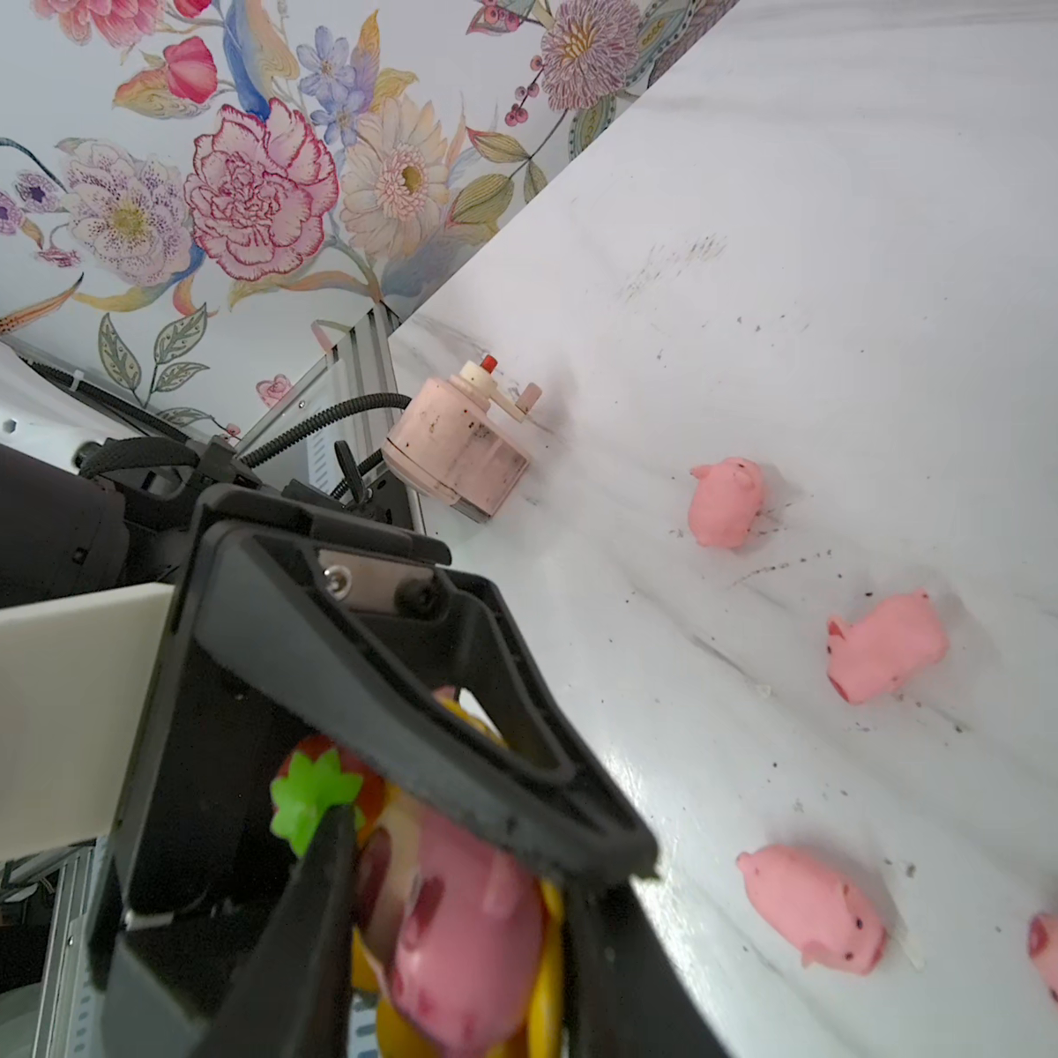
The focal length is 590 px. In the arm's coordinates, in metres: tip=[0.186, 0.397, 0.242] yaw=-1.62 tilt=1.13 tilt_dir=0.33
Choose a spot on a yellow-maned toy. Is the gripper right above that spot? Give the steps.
Yellow-maned toy: at (552, 971)
Where the gripper would land: (773, 852)
Gap right in the picture ≈ 0.021 m (measured parallel to the ground, though from here the point appears left of the landing spot)
Gap up in the picture ≈ -0.014 m
Picture right, in the arm's axes = (cos(yaw), sin(yaw)) = (cos(-1.62), sin(-1.62)) = (-0.049, -0.999)
Picture up, in the arm's axes = (-sin(yaw), cos(yaw)) = (0.999, -0.049)
Move = gap right × picture right + gap up × picture up = 0.021 × (-0.049, -0.999) + (-0.014) × (0.999, -0.049) = (-0.015, -0.020) m
Target = tip + move = (0.186, 0.397) + (-0.015, -0.020) = (0.171, 0.377) m
Distance to move = √((-0.015)² + (-0.020)²) = 0.025 m
Lined up (within 0.02 m)? 0.025 ≥ 0.02, so no
